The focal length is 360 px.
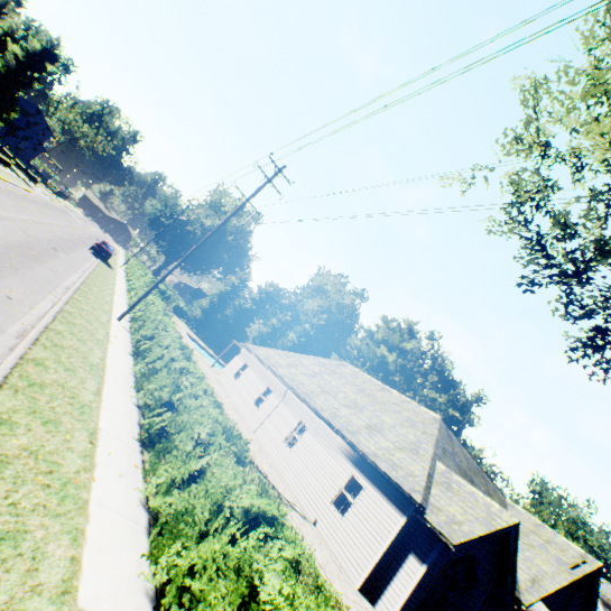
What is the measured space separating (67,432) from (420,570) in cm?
1167

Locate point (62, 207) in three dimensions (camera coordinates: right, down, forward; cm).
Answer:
(-3571, -1439, 5223)

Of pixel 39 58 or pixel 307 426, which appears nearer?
pixel 307 426

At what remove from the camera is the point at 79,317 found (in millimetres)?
12701

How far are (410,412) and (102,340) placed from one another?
53.4ft

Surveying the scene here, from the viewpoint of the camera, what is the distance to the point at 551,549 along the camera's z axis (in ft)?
68.1

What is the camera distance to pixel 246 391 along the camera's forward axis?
2566 centimetres

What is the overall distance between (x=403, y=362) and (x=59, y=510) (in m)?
53.1

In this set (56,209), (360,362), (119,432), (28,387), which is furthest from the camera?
(360,362)

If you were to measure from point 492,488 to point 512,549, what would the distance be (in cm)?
1111

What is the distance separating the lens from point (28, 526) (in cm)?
429

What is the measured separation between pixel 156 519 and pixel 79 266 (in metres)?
20.6

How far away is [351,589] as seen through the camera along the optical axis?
12086 millimetres

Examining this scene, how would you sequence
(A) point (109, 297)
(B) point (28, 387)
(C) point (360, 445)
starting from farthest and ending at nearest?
(A) point (109, 297) → (C) point (360, 445) → (B) point (28, 387)

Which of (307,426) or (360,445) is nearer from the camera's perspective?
(360,445)

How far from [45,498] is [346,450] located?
13600mm

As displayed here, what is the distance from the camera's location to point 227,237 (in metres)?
70.5

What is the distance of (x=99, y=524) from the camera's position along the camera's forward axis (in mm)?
5240

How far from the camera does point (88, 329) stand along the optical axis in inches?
490

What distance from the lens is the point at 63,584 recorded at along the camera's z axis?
4054 mm

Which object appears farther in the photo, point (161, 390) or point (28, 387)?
point (161, 390)

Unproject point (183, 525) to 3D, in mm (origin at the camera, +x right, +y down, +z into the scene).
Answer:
(-1760, 3160, 5364)

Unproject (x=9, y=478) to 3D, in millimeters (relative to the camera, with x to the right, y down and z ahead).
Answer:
(-3702, 2152, 4633)
